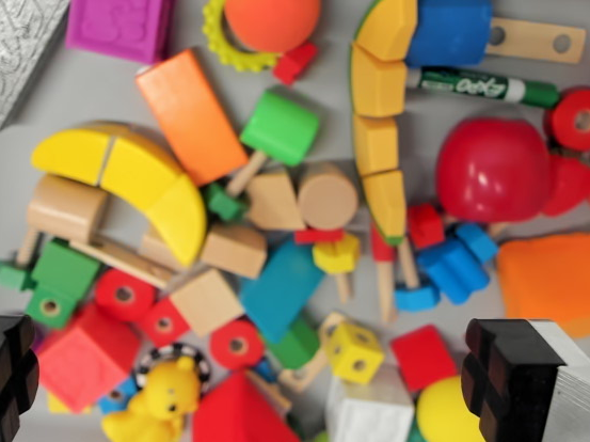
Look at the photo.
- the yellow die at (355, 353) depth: 0.430 metres.
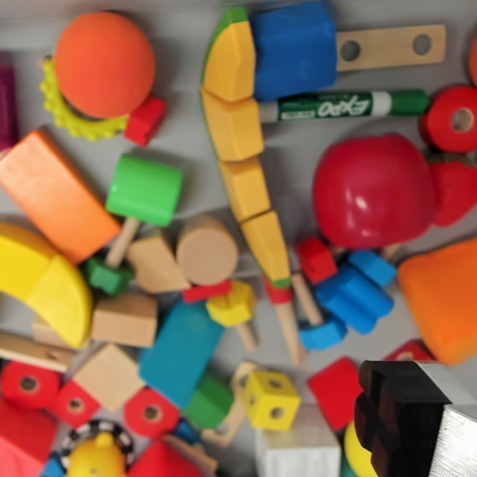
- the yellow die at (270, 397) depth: 0.388 metres.
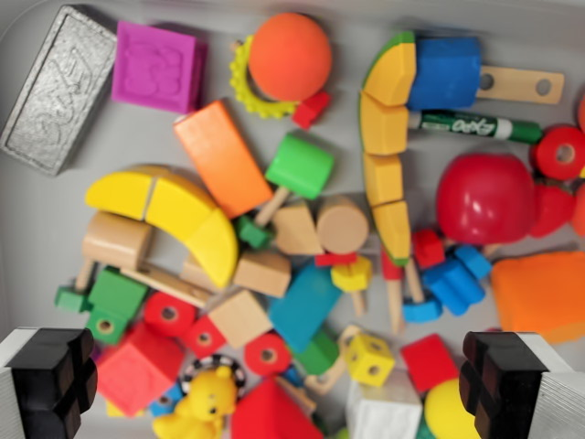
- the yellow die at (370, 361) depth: 0.425 metres.
